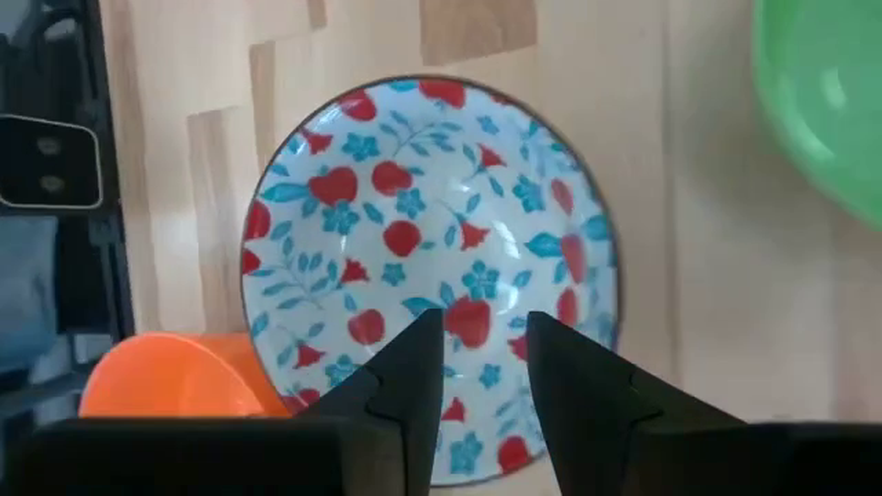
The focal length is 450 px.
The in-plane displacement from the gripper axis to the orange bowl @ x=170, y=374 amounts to 0.144 m left and 0.078 m down.
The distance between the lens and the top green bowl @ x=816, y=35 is 0.135 m.
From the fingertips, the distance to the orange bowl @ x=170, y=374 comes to 0.186 m.
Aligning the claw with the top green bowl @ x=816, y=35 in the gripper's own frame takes 0.104 m right and 0.070 m up.
